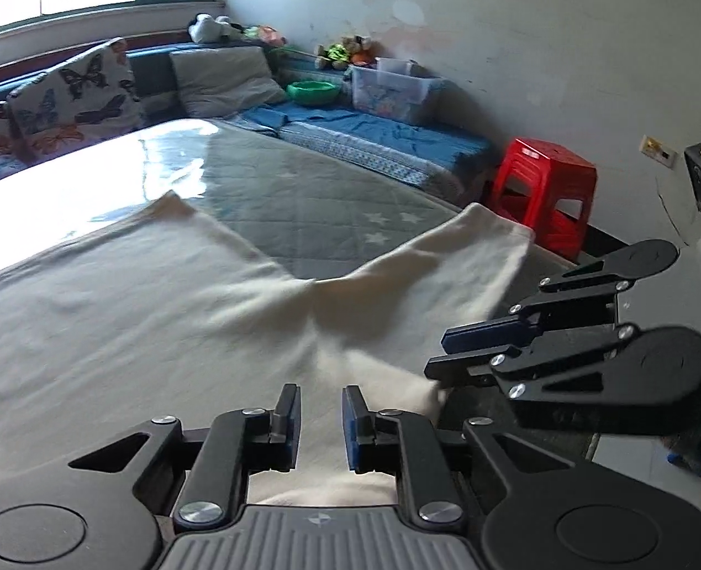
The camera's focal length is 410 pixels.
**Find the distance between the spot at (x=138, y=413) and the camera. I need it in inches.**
7 in

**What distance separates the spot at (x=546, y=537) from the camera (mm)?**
49 mm

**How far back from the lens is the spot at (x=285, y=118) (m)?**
1.80 m

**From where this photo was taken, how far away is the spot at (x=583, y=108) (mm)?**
1618 mm

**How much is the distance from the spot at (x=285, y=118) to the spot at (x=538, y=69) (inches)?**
50 in

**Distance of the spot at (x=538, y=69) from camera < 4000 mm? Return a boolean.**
true

